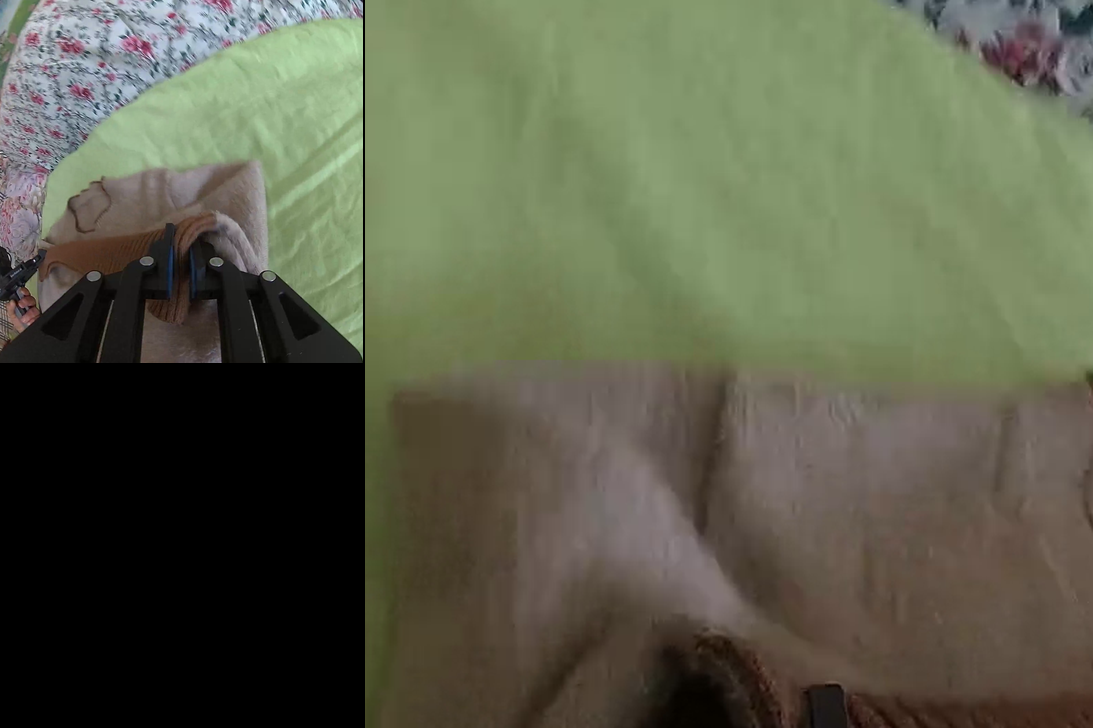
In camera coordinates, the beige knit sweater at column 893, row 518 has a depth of 0.183 m.
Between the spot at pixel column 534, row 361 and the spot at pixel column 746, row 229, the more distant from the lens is the spot at pixel column 746, row 229.
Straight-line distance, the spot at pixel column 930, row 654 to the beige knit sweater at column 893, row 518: 0.032 m.
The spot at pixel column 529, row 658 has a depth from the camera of 0.102 m.
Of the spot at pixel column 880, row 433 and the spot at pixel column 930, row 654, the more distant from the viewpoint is the spot at pixel column 880, row 433.
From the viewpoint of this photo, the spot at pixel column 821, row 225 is 0.226 m away.
